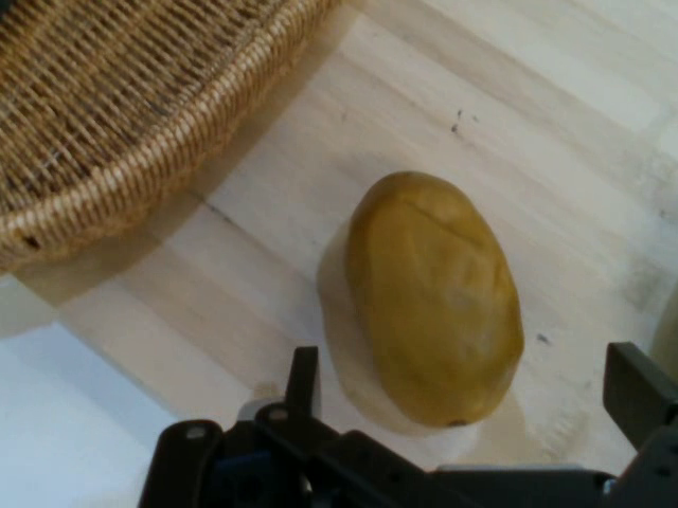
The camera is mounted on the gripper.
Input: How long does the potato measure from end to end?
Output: 8.8cm
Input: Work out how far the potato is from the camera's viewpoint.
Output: 20.1cm
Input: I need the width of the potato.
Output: 5.3cm
